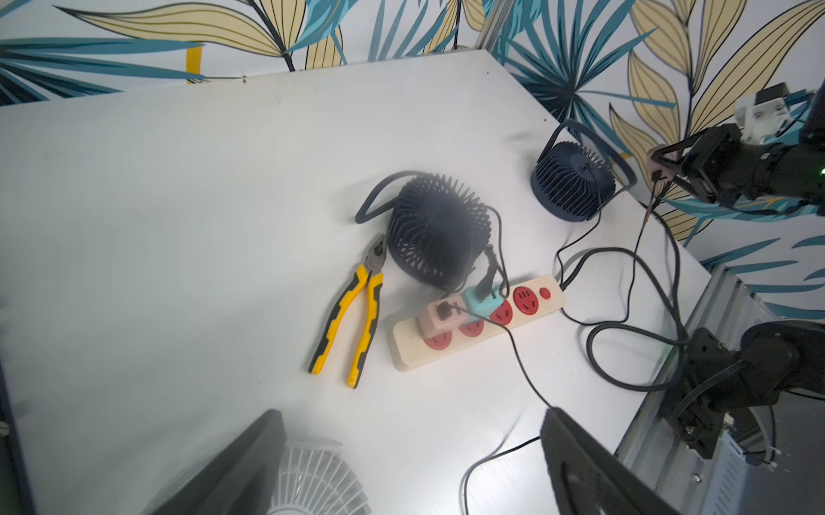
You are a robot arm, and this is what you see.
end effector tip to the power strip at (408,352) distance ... 21.1 cm
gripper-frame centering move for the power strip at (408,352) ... 0.3 cm to the left, then 13.2 cm down
